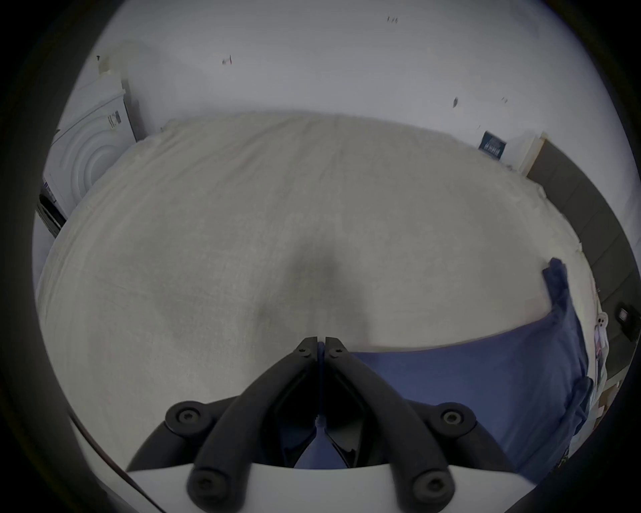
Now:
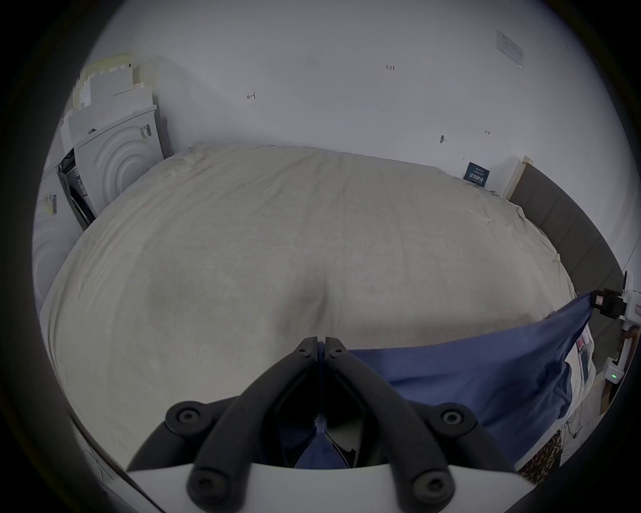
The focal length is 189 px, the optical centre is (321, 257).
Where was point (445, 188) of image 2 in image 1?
[465, 156]
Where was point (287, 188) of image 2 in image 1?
[261, 154]
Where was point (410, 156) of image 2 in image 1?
[419, 119]
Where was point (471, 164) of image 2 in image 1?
[486, 134]
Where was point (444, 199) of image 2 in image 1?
[469, 169]
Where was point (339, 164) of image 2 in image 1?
[335, 125]
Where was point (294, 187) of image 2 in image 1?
[272, 152]
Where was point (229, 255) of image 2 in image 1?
[165, 265]
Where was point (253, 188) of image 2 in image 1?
[217, 159]
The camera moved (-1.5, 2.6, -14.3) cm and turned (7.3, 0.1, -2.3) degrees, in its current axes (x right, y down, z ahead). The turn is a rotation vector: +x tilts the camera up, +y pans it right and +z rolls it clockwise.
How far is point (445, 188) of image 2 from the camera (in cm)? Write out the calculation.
In image 1: (465, 156)
Lens distortion: too large to triangulate
Estimated depth: about 63.2 cm
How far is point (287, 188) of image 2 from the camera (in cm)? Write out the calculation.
In image 1: (261, 154)
Lens distortion: too large to triangulate
Estimated depth: about 46.9 cm
